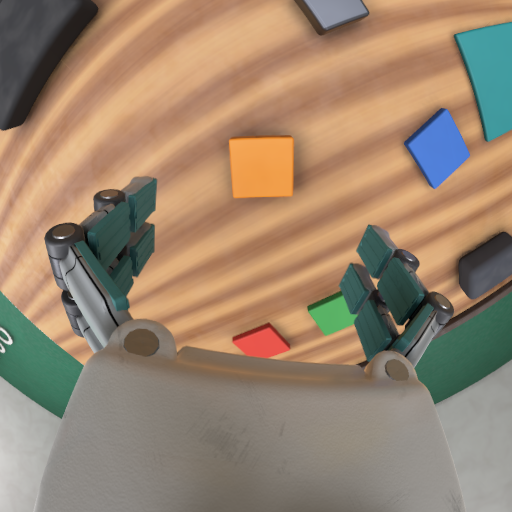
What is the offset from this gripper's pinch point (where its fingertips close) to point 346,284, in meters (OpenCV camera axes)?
(0.055, 0.029, 0.008)

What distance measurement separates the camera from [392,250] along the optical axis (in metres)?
0.121

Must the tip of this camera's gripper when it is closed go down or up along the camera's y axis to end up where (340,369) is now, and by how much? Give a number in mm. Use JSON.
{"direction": "down", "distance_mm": 39}

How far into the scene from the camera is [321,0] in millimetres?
162

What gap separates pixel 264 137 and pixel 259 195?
67 millimetres

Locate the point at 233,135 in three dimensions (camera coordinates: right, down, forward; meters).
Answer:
(-0.025, -0.136, 0.274)

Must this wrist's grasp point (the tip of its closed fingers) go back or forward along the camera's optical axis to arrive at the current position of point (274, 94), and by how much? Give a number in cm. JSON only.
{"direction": "forward", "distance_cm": 9.9}

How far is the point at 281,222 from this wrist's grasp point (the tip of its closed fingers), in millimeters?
193

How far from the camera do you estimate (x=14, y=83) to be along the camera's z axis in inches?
6.56

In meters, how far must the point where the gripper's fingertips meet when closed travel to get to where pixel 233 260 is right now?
0.225

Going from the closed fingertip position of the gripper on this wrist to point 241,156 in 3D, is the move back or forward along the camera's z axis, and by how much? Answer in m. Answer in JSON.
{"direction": "forward", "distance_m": 0.121}

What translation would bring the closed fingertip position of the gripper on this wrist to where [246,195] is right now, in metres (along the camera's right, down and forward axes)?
(-0.012, -0.058, 0.146)

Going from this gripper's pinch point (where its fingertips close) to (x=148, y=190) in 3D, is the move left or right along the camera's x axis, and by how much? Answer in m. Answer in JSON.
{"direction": "left", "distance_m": 0.054}

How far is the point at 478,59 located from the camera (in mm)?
181

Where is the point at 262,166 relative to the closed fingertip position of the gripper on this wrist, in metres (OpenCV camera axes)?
(0.006, -0.087, 0.127)

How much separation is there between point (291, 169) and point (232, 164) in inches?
2.57

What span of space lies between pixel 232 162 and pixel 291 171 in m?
0.066

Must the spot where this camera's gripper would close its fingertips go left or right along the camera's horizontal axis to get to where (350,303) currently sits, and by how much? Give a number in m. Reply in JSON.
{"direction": "right", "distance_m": 0.055}

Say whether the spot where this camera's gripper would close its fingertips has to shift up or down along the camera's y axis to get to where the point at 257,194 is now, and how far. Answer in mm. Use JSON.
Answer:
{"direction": "up", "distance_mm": 59}

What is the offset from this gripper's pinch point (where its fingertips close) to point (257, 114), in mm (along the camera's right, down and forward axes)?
(0, -145, 112)
